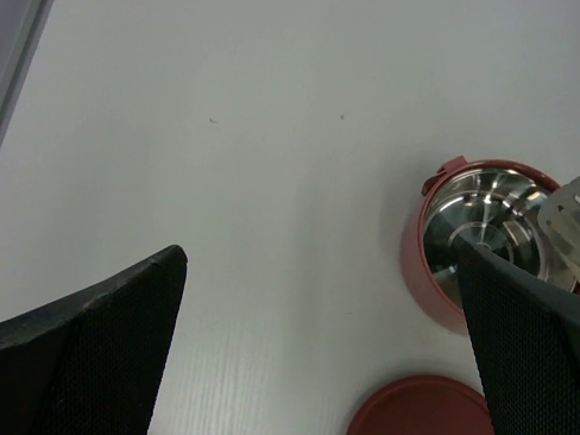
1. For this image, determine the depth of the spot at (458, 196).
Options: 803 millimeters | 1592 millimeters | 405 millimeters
405 millimeters
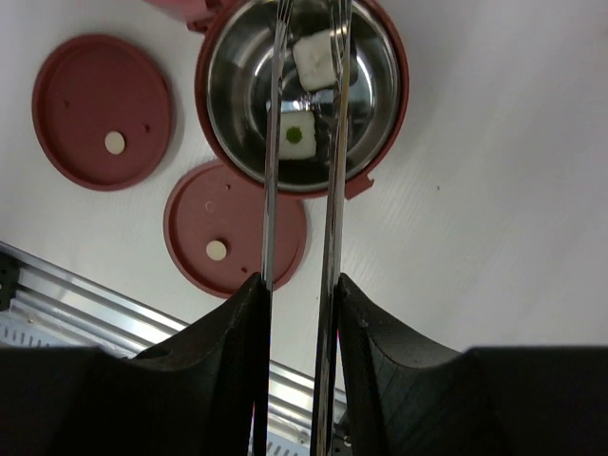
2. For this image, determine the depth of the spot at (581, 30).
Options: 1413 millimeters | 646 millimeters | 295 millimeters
295 millimeters
